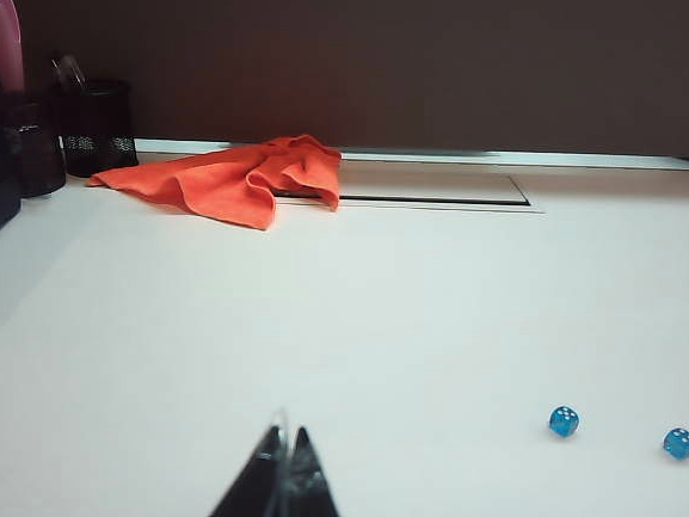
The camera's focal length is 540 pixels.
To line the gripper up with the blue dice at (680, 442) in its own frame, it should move 194 millimetres right and 165 millimetres down.
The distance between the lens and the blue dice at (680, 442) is 296 millimetres.
